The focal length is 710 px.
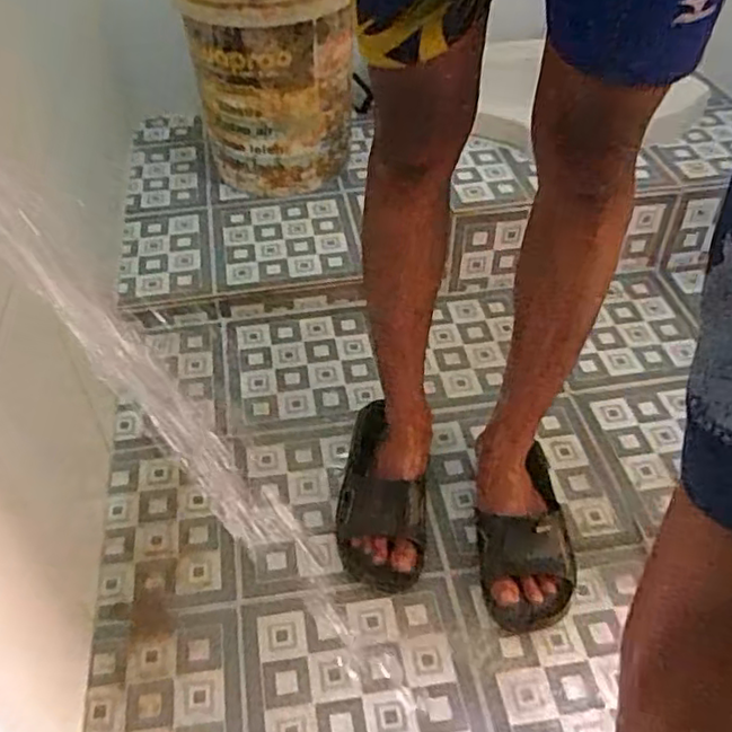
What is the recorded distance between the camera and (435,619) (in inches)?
31.98

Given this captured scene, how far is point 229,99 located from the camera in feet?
3.796

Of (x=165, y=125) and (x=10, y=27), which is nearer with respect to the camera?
(x=10, y=27)

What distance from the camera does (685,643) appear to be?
0.239 metres

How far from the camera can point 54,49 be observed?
3.677 ft

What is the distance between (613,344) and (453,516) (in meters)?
0.420

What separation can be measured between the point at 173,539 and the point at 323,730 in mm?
288

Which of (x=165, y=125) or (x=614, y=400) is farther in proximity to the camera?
(x=165, y=125)

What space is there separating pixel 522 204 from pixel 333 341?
36.8cm

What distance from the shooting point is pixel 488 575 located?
0.810 metres

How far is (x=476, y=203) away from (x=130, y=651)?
799 mm

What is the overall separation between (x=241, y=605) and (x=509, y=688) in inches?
12.09

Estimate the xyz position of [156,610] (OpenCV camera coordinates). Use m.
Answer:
(-0.241, 0.281, 0.809)

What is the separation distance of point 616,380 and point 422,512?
40.0 centimetres

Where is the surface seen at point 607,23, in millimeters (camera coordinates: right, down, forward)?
(195, -279, 587)

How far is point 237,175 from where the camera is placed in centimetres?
129.1

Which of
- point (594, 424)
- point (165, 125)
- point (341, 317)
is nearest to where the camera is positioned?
point (594, 424)

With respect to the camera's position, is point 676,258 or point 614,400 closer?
point 614,400

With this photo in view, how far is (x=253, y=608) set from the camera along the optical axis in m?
0.817

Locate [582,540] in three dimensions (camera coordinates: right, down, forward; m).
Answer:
(0.263, 0.213, 0.882)

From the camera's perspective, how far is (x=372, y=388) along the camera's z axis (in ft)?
3.444

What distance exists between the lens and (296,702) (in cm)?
75.1

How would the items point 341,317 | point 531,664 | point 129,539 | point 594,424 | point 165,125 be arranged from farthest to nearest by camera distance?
point 165,125
point 341,317
point 594,424
point 129,539
point 531,664
